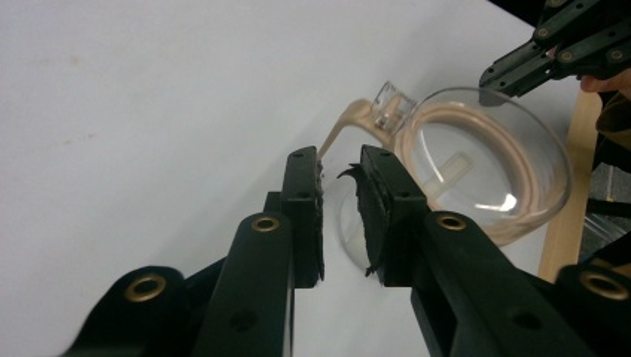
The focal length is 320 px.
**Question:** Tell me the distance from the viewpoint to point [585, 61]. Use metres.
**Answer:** 0.194 m

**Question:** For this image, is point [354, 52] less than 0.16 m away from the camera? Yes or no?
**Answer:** no

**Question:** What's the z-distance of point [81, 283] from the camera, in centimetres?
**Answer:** 17.7 cm

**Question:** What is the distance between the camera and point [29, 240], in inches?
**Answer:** 7.1 in

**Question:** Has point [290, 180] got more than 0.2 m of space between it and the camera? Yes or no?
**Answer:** no

